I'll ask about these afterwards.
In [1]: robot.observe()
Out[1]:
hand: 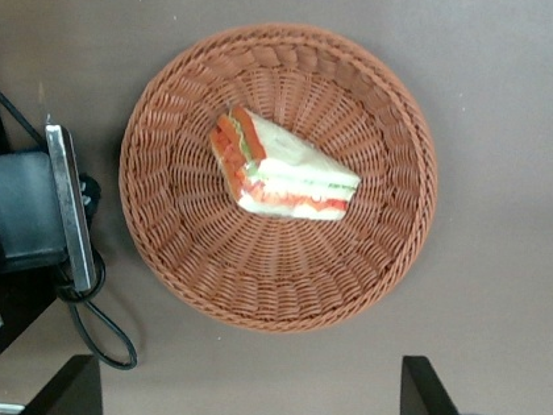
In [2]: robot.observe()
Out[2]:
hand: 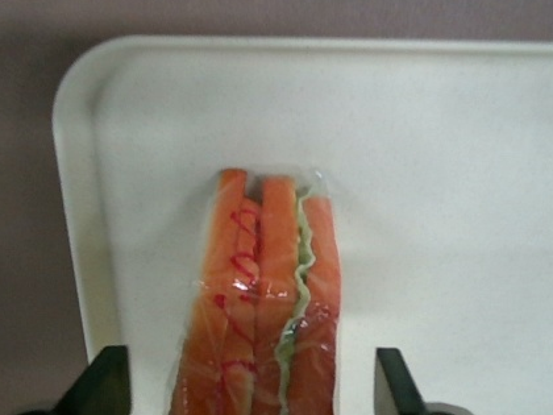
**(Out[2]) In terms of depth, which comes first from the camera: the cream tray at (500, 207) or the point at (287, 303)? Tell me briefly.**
Should be the point at (287, 303).

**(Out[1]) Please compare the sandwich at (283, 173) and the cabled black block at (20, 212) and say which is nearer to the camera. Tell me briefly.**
The sandwich sits closer.

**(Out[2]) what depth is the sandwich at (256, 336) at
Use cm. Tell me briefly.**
I'd say 15 centimeters.

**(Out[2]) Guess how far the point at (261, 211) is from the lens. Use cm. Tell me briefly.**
That's 19 centimeters.

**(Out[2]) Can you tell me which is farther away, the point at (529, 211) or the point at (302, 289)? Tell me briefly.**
The point at (529, 211) is further away.

